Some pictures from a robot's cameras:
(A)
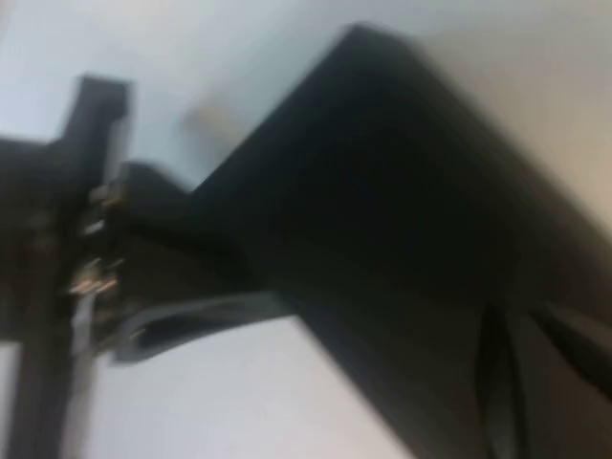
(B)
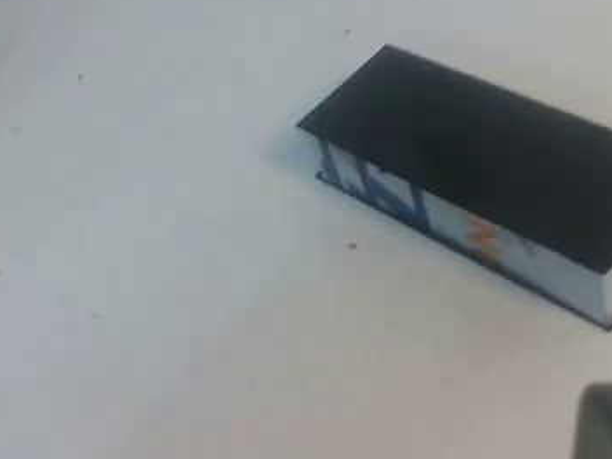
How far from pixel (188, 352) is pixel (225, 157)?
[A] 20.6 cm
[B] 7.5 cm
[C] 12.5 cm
C
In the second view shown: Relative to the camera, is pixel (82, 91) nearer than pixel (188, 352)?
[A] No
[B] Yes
A
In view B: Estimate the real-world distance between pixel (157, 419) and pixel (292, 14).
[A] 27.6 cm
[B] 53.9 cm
A
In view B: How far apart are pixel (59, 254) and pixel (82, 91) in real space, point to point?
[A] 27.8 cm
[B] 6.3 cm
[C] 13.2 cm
C
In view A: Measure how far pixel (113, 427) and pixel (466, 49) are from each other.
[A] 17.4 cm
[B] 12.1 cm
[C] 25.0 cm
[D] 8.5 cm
C
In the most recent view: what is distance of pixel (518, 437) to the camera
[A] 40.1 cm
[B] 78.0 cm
A
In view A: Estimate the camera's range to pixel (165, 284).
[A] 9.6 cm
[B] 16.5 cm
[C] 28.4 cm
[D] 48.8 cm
B
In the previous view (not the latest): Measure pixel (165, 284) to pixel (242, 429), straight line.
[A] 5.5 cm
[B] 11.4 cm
B
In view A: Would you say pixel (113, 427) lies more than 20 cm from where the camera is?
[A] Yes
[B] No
A
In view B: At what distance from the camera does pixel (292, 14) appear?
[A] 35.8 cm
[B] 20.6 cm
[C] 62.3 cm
C
